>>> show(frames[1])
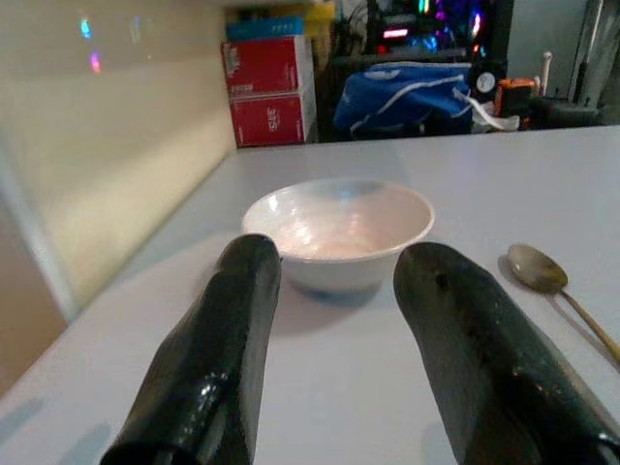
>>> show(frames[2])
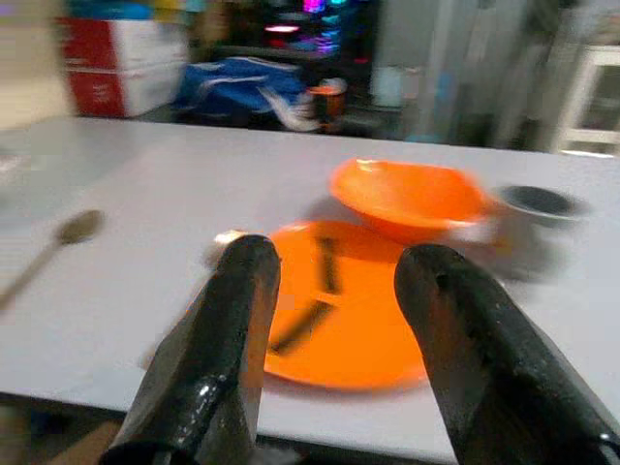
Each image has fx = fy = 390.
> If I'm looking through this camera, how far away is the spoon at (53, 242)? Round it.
Approximately 43 cm
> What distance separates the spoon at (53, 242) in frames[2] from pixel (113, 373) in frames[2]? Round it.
Approximately 22 cm
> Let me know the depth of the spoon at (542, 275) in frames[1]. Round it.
Approximately 29 cm
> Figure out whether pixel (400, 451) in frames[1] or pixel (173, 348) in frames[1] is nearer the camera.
Pixel (173, 348) in frames[1]
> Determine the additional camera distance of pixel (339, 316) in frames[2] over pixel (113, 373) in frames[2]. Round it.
Approximately 5 cm
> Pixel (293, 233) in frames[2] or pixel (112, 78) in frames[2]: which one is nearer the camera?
Pixel (293, 233) in frames[2]
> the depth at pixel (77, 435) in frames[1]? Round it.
Approximately 21 cm
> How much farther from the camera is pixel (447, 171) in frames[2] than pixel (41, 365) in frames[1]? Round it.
23 cm
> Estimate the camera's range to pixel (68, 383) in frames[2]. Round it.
Approximately 27 cm
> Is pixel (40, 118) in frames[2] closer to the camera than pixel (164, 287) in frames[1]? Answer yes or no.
No
